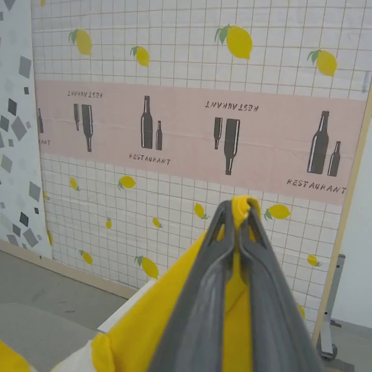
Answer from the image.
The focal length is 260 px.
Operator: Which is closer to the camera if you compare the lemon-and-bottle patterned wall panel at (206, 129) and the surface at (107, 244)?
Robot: the lemon-and-bottle patterned wall panel at (206, 129)
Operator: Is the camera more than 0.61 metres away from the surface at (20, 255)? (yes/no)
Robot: yes
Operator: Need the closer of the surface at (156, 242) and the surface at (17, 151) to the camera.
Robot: the surface at (156, 242)
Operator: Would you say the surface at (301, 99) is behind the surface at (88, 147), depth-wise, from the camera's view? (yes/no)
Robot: no
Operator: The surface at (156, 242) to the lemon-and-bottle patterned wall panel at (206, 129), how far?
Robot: 0.488 metres
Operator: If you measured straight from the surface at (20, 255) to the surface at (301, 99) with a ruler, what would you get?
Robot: 1.550 metres
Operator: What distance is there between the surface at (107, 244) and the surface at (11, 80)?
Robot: 0.805 metres
